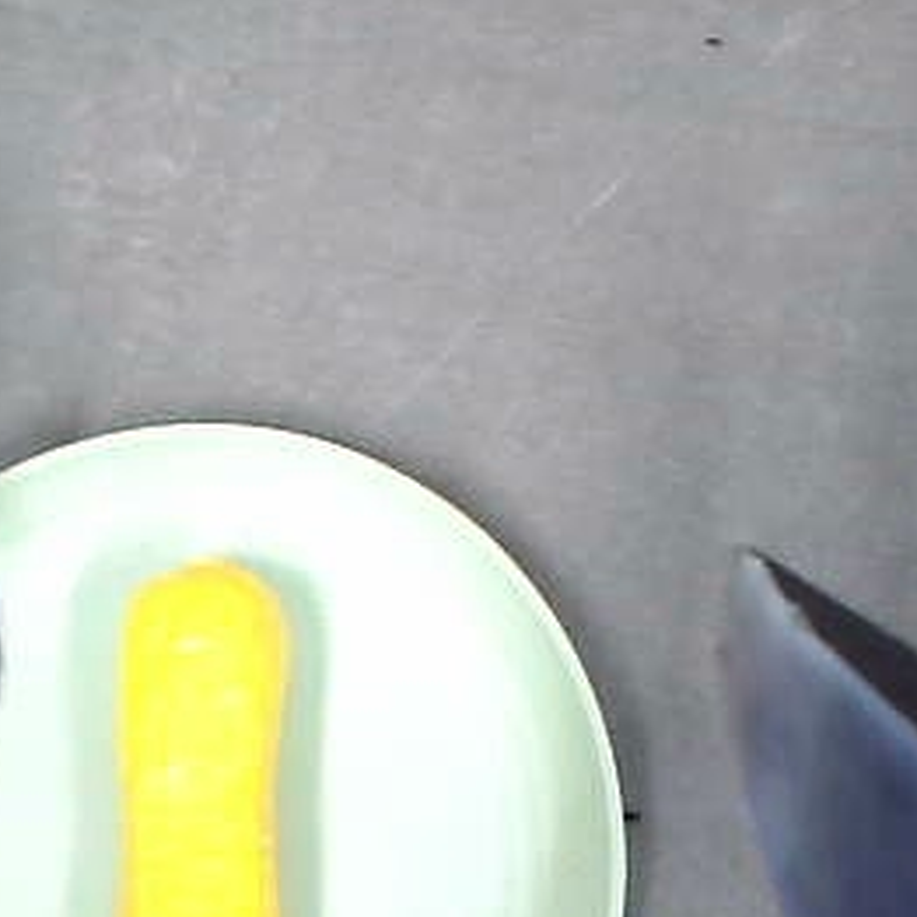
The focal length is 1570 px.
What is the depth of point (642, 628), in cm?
40.3
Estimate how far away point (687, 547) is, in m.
0.414
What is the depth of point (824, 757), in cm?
10.9
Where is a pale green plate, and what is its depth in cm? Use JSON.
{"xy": [495, 743], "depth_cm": 38.0}
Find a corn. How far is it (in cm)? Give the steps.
Pixel: (204, 834)
Opposite edges: (120, 843), (277, 847)
Apparent size = √((277 − 120)² + (847 − 843)²) = 157 px
True size ≈ 3.4 cm
Distance from the camera = focal length × true size ÷ apparent size = 1570 × 3.4 ÷ 157 = 34.0 cm
